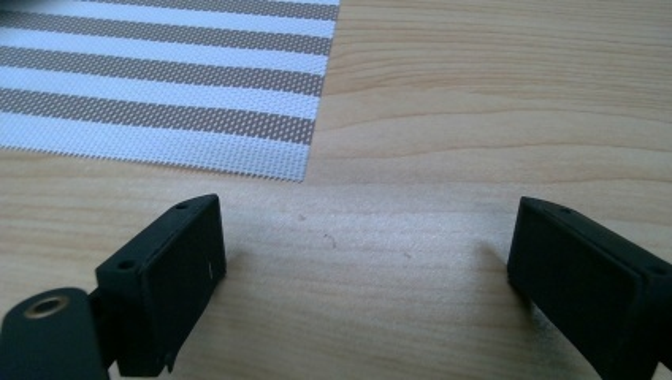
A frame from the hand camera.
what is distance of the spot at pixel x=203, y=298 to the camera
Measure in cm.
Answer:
The spot at pixel x=203, y=298 sits about 8.1cm away.
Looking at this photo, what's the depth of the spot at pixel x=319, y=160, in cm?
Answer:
Somewhere near 12.0cm.
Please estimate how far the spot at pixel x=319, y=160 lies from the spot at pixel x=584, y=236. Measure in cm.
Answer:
They're about 7.8cm apart.
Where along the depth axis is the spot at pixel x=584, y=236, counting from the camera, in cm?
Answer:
About 6.7cm.
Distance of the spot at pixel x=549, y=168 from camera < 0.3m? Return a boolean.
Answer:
true
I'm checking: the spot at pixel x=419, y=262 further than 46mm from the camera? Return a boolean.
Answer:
true
